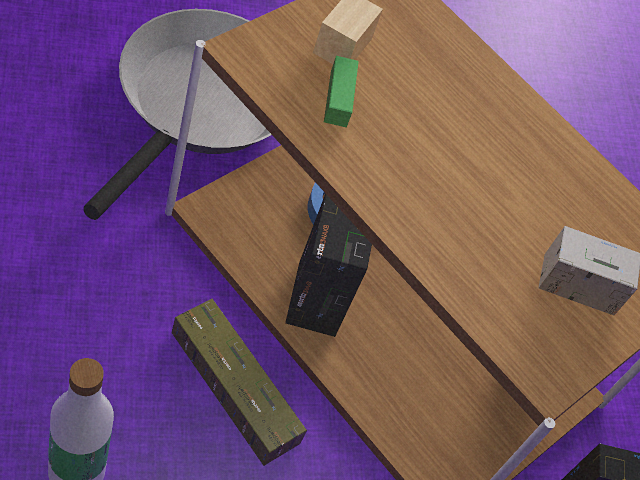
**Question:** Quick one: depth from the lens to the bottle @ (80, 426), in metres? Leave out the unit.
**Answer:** 1.06

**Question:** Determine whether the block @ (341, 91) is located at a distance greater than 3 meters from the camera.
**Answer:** nope

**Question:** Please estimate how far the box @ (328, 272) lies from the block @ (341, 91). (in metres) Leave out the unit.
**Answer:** 0.21

